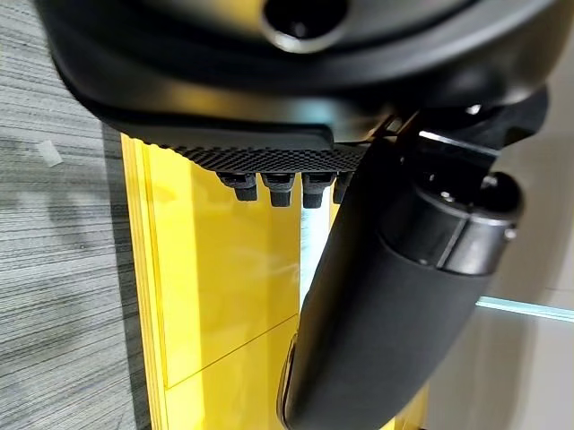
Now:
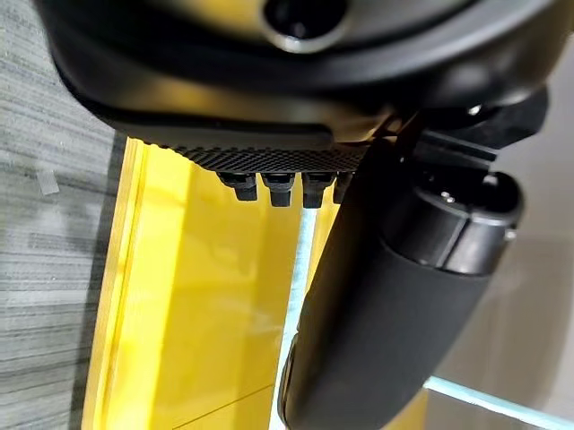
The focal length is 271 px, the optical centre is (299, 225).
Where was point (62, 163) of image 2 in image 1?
[57, 131]
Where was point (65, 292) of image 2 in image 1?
[96, 258]
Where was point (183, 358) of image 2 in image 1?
[219, 299]
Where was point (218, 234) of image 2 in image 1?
hidden
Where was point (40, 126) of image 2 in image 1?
[25, 95]
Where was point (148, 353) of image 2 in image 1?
[188, 298]
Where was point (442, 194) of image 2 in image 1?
on the gripper
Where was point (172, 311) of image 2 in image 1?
[201, 260]
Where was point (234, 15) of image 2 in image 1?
on the gripper
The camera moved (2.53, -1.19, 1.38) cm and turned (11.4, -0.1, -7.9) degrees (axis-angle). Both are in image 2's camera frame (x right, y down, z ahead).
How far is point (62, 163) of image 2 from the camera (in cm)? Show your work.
In image 1: (57, 131)
Lens distortion: small
With the camera's turn undone = (57, 131) rotated by (-11.4, 0.1, 7.9) degrees = (82, 158)
Parallax in x = 82 - 62 = 20 px
Pixels from centre = 82 - 299 = -217 px
Depth = (focal length * move right - pixels from centre * move ahead) / parallax = (271 * 2.53 - (-217) * 1.38) / 20 = (685.63 - (-299.46)) / 20 = 985.09 / 20 = 49.3 cm
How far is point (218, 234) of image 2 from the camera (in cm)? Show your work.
In image 1: hidden, so can't triangulate
Estimated depth: about 54.6 cm
